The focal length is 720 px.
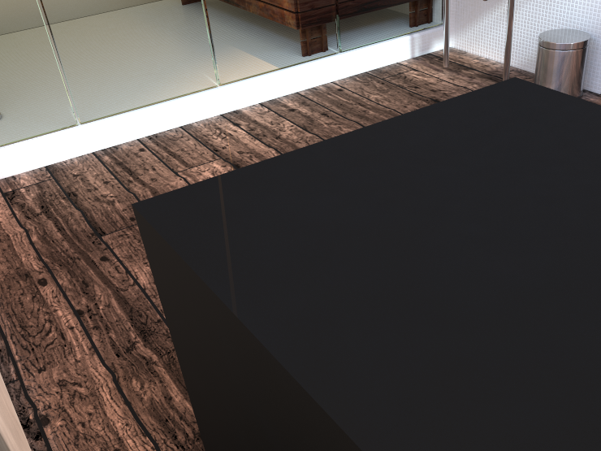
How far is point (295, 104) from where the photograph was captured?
350 cm

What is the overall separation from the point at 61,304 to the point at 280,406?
62.3 inches

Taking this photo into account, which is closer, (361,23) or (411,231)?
(411,231)

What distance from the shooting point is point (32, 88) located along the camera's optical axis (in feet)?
9.78

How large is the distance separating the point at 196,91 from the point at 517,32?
5.29 ft

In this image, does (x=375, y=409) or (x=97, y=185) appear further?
(x=97, y=185)

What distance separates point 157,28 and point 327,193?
7.61 ft

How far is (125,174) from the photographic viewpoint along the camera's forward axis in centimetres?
300

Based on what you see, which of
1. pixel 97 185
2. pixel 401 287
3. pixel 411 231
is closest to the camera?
pixel 401 287

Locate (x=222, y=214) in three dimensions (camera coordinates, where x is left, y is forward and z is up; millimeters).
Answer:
(114, 1048, 15)

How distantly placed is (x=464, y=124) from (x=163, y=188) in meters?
1.82

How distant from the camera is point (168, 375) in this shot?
1.93m

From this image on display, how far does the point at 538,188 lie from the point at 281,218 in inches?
14.6

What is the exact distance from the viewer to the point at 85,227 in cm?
265

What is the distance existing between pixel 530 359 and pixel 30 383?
1.59 meters

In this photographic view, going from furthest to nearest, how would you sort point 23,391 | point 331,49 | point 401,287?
point 331,49 > point 23,391 > point 401,287

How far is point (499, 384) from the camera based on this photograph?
28.1 inches

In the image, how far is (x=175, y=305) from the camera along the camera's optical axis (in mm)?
1125

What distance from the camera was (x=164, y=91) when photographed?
329 cm

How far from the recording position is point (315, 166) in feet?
3.79

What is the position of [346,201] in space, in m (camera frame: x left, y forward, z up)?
(-0.07, 1.05, 0.04)

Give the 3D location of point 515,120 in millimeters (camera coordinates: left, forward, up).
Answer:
(-371, 1239, 181)

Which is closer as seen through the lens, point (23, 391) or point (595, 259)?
point (595, 259)
